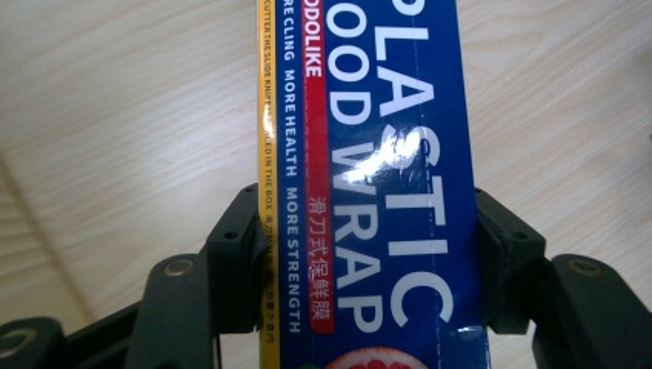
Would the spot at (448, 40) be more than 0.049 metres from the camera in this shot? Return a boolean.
true
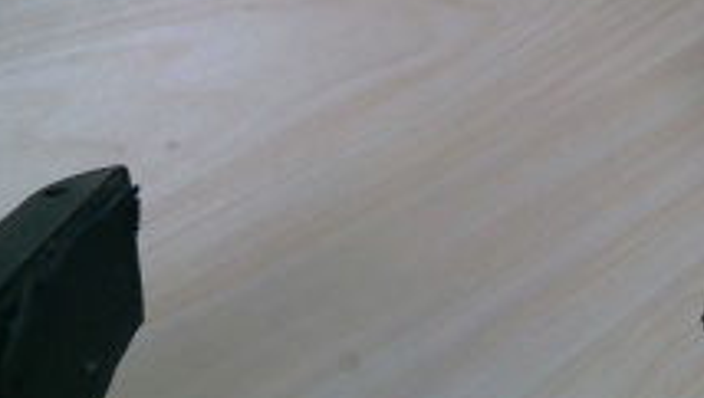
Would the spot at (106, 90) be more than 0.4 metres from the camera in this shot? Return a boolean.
false
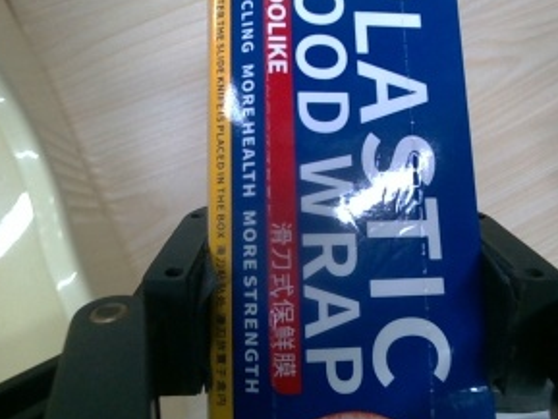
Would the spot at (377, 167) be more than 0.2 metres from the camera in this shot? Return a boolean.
false
